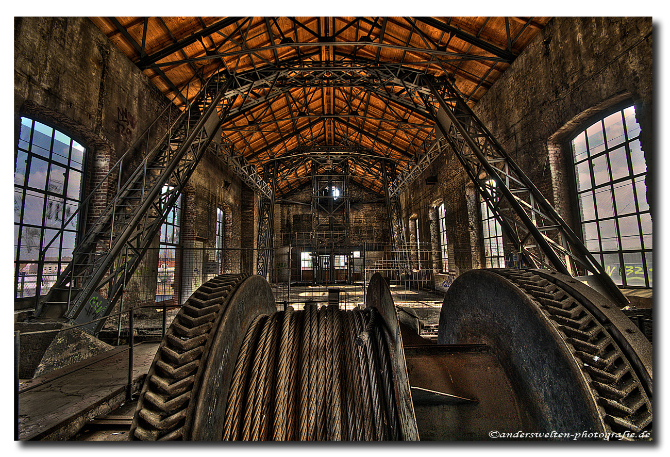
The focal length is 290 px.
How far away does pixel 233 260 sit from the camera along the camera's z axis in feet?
51.1

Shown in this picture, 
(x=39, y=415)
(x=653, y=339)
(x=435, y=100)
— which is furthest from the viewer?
(x=435, y=100)

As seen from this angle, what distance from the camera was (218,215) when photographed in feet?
49.0

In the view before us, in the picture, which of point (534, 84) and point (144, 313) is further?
point (144, 313)

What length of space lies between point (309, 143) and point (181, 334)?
62.6ft

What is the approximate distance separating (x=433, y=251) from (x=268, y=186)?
10.0 metres

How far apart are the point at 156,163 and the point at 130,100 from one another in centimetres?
203

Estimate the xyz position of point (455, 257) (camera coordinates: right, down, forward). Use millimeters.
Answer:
(4834, 1144, 11398)

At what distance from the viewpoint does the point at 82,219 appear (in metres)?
6.55

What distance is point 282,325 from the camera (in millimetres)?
1953

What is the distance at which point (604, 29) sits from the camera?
4.88m

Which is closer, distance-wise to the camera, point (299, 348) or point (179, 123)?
point (299, 348)

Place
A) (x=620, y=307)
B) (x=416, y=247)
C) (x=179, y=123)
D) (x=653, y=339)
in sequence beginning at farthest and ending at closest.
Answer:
(x=416, y=247)
(x=179, y=123)
(x=620, y=307)
(x=653, y=339)

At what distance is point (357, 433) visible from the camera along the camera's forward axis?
1.60 meters

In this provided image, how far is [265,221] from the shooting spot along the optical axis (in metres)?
16.7

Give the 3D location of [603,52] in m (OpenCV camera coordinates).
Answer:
(4.66, -3.05, 4.95)

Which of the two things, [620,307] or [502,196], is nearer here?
[620,307]

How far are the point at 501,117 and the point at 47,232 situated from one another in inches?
441

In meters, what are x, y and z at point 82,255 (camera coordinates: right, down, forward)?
(-5.17, 0.54, 5.84)

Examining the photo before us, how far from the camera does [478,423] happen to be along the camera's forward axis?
164 cm

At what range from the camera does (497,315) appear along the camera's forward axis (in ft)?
6.15

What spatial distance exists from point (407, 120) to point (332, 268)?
8852 millimetres

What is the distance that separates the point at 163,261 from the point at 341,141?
1442cm
